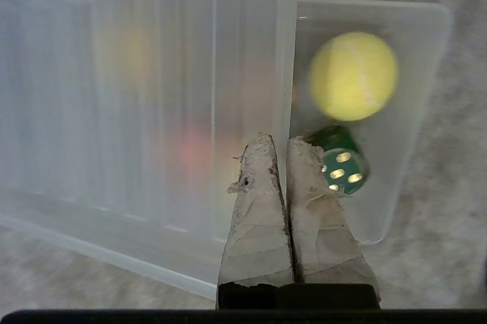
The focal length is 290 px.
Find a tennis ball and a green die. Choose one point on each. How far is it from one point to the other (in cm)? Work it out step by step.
Tennis ball: at (353, 75), depth ≈ 21.6 cm
Green die: at (342, 166), depth ≈ 24.7 cm
Gap across the image ≈ 6.7 cm
Depth gap = 24.7 - 21.6 = 3.1 cm
Distance = √(gap across the image² + depth gap²) = √(6.7² + 3.1²) = 7.4 cm
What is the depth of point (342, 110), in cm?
23.1
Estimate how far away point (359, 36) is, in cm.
21.8
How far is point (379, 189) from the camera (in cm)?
31.3
